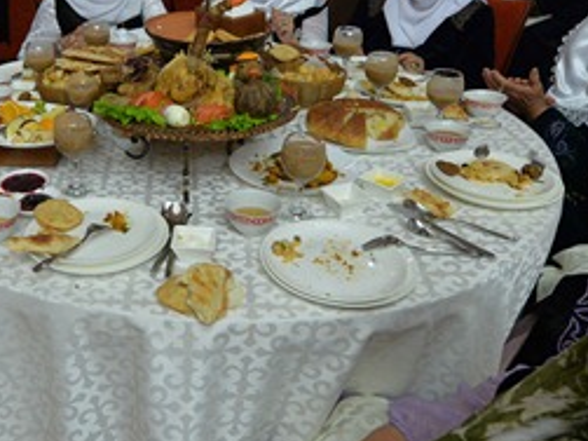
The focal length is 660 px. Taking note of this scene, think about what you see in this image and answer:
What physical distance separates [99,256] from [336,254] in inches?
22.3

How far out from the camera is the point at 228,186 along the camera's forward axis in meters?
1.96

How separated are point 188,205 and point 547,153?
4.13ft

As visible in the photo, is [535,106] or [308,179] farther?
[535,106]

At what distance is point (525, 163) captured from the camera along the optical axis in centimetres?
217

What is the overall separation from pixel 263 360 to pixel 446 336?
473 millimetres

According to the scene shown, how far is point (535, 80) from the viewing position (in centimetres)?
291

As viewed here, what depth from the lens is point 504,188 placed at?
1.97 m

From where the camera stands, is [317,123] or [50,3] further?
[50,3]

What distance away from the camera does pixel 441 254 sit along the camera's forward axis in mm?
1703

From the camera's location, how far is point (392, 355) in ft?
5.48

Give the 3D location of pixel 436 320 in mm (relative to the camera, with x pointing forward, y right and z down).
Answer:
(1595, 322, 225)

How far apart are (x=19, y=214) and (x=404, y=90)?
1.67 meters

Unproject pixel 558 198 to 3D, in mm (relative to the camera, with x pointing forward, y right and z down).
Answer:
(1986, 748, -71)

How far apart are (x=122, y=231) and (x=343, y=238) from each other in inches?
21.9

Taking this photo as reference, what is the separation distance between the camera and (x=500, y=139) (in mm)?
2397

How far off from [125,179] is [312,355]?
827 mm

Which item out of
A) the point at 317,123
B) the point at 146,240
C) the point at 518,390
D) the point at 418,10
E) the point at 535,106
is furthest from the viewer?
the point at 418,10

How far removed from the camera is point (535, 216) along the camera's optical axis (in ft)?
6.22

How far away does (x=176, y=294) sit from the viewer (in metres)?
1.44

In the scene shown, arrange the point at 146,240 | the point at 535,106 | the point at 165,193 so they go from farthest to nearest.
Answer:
1. the point at 535,106
2. the point at 165,193
3. the point at 146,240

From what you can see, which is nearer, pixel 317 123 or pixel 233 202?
pixel 233 202

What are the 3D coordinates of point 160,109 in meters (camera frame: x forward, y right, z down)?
(1.85, -0.39, -0.32)
